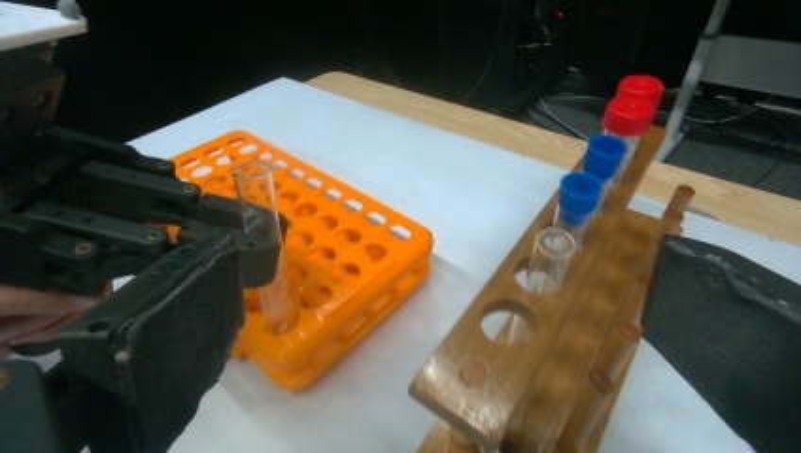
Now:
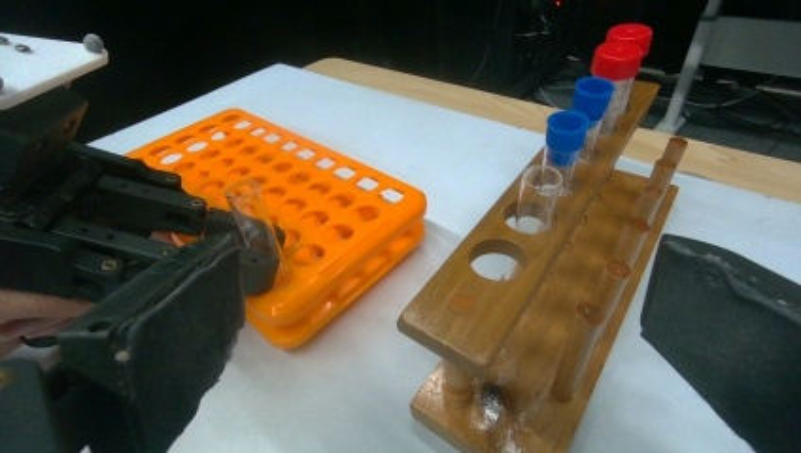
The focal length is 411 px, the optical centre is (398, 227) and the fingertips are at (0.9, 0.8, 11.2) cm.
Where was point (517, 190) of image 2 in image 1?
[529, 248]
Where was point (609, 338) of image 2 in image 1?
[614, 395]
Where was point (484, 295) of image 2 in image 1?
[496, 362]
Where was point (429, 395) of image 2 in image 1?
[436, 446]
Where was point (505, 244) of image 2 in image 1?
[516, 304]
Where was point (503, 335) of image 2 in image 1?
[515, 404]
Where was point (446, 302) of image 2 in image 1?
[459, 370]
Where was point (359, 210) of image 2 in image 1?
[367, 248]
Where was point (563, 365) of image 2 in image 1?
[570, 425]
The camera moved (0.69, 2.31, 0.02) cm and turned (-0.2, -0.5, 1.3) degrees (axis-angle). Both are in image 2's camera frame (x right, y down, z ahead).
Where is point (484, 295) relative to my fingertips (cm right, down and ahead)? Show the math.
Same point in image 1: (496, 362)
Lens distortion: small
With the camera's turn undone = (496, 362) rotated by (0.2, 0.5, -1.3) degrees = (503, 358)
Disparity in y = 358 − 295 = 63 px
Pixels from centre = 358 − 227 = 131 px
Depth = (focal length × move down − pixels from centre × move ahead) ÷ disparity = (411 × 2.31 − 131 × 0.02) ÷ 63 = (949.41 − 2.62) ÷ 63 = 946.79 ÷ 63 = 15.0 cm
Right of the camera = (x − centre x) × depth ÷ focal length = (484 − 398) × 15.0 ÷ 411 = 3.1 cm
Down from the camera = (y − centre y) × depth ÷ focal length = (295 − 227) × 15.0 ÷ 411 = 2.5 cm
Offset = (right, down, depth) − fingertips = (3.1, 2.5, 15.0) − (0.9, 0.8, 11.2) = (2.2, 1.7, 3.8) cm
Would the fingertips close on that exact spot? no
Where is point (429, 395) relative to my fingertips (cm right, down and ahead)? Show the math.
Same point in image 1: (436, 446)
Lens distortion: small
With the camera's turn undone = (436, 446) rotated by (0.2, 0.5, -1.3) degrees = (444, 443)
Disparity in y = 443 − 395 = 48 px
Pixels from centre = 443 − 227 = 216 px
Depth = (focal length × move down − pixels from centre × move ahead) ÷ disparity = (411 × 2.31 − 216 × 0.02) ÷ 48 = (949.41 − 4.32) ÷ 48 = 945.09 ÷ 48 = 19.7 cm
Right of the camera = (x − centre x) × depth ÷ focal length = (429 − 398) × 19.7 ÷ 411 = 1.5 cm
Down from the camera = (y − centre y) × depth ÷ focal length = (395 − 227) × 19.7 ÷ 411 = 8.1 cm
Offset = (right, down, depth) − fingertips = (1.5, 8.1, 19.7) − (0.9, 0.8, 11.2) = (0.6, 7.3, 8.5) cm
Would the fingertips close on that exact spot? no
